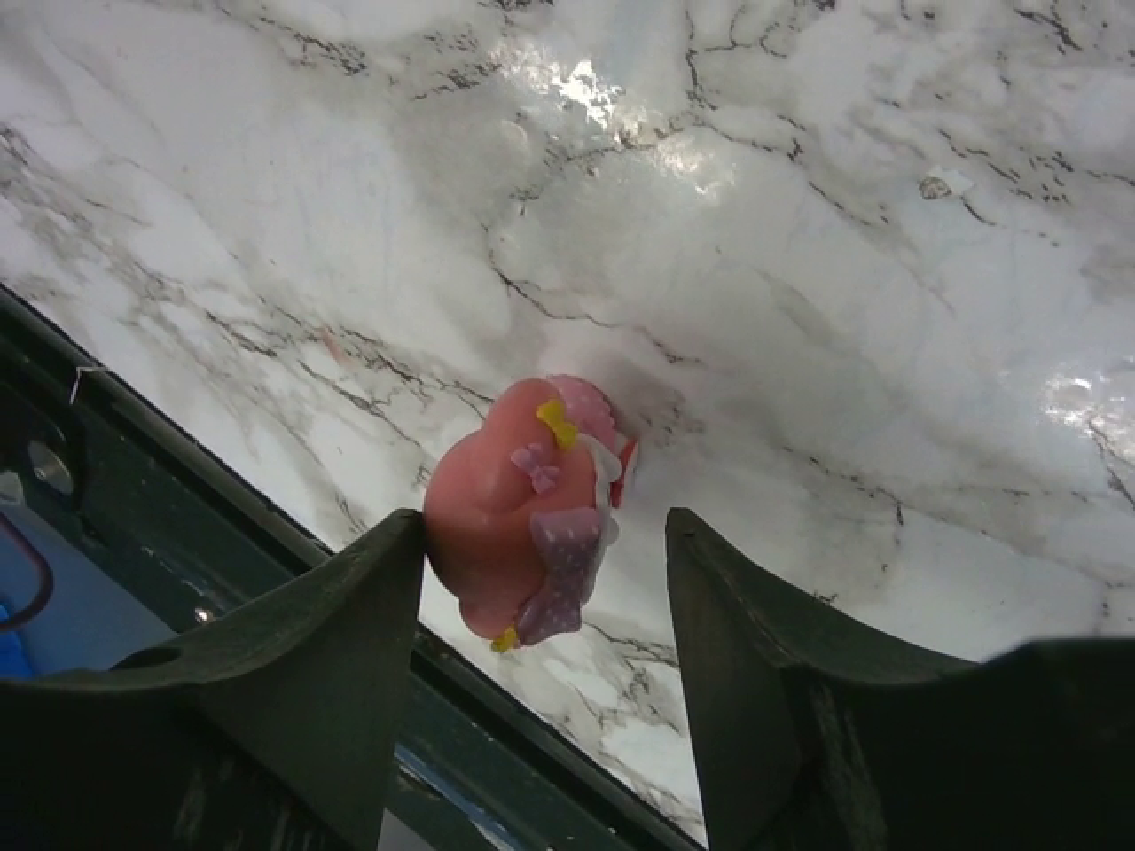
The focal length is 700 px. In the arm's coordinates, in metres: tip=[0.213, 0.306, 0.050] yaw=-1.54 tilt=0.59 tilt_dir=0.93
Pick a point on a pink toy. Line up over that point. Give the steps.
Pink toy: pixel (522, 497)
Going straight down, the gripper lands at: (543, 521)
Gap right in the picture ≈ 0.004 m
Gap up in the picture ≈ 0.017 m
Picture right, in the arm's axes = (cos(yaw), sin(yaw)) = (cos(-1.54), sin(-1.54)) = (0.031, -1.000)
Picture up, in the arm's axes = (-sin(yaw), cos(yaw)) = (1.000, 0.031)
Move = gap right × picture right + gap up × picture up = 0.004 × (0.031, -1.000) + 0.017 × (1.000, 0.031) = (0.017, -0.003) m
New position = tip + move = (0.213, 0.306) + (0.017, -0.003) = (0.230, 0.303) m
Distance to move = √(0.017² + (-0.003)²) = 0.017 m
Lined up before moving (within 0.02 m)? 0.017 < 0.02, so yes
